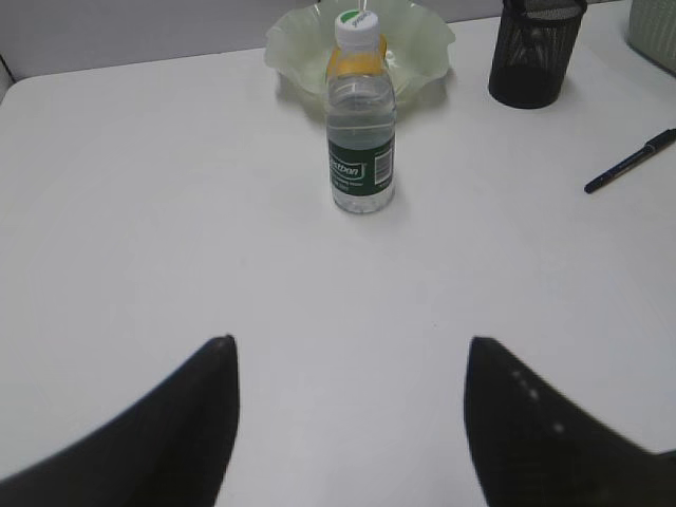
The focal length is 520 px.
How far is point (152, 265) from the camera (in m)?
0.452
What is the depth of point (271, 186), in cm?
51.1
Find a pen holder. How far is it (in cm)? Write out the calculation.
Pixel: (539, 29)
Endpoints: (496, 44), (569, 57)
Size in pixels = √((569 - 496)² + (57 - 44)²) = 74 px
Physical size ≈ 7.4 cm
Depth = focal length × physical size / size in pixels = 520 × 7.4 / 74 = 52.0 cm
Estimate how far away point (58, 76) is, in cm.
66.0
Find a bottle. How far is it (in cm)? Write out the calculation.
Pixel: (362, 113)
Endpoints: (327, 111), (395, 111)
Size in pixels = 395 - 327 = 68 px
Physical size ≈ 5.4 cm
Depth = focal length × physical size / size in pixels = 520 × 5.4 / 68 = 41.3 cm
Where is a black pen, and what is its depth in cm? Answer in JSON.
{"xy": [660, 142], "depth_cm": 51.6}
